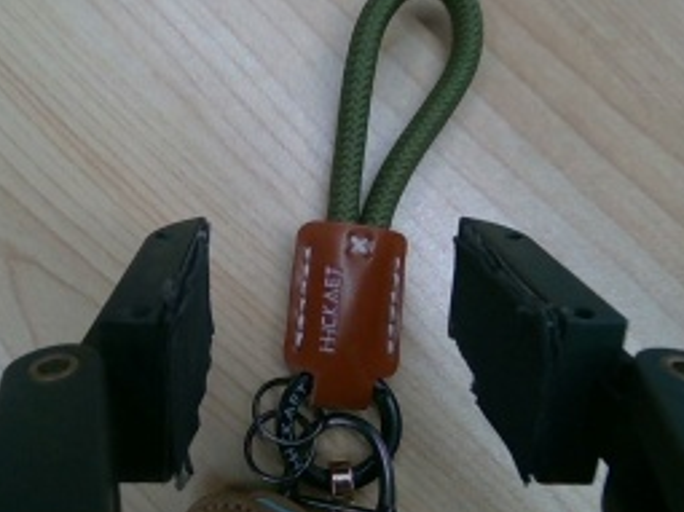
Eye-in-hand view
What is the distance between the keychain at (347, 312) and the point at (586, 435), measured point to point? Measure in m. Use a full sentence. The direct distance between the keychain at (347, 312) and the point at (586, 435) works out to 0.057 meters.
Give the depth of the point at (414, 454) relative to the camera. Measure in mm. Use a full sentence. Along the camera's viewing axis, the point at (414, 454) is 136 millimeters out.
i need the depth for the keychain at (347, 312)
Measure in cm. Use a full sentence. The distance from the camera to the keychain at (347, 312) is 12.6 centimeters.
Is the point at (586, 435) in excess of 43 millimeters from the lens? Yep.
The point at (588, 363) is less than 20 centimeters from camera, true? Yep.
